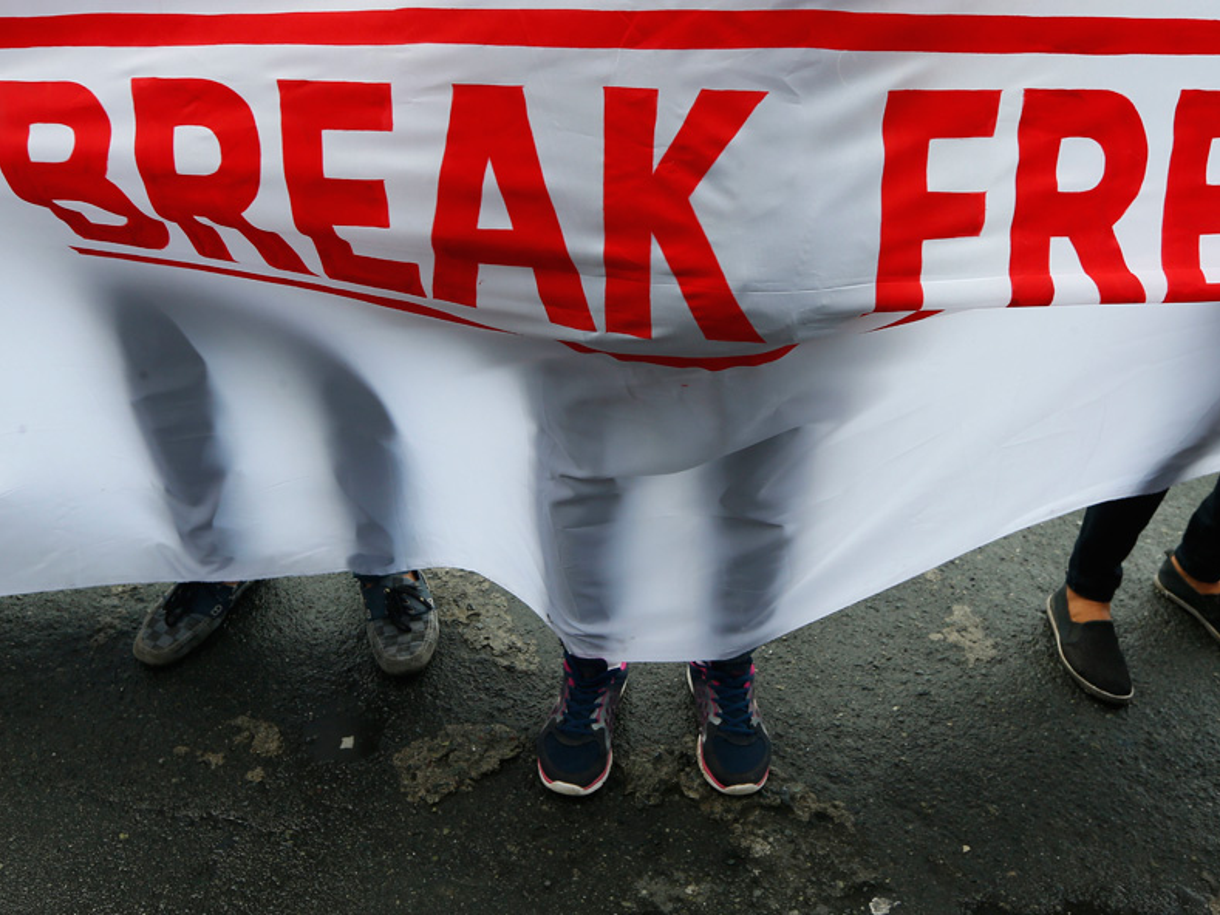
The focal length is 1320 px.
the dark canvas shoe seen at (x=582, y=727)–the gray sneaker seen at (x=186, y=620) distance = 2.2 ft.
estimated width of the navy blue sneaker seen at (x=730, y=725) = 0.3 ft.
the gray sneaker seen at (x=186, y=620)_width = 0.3 ft.
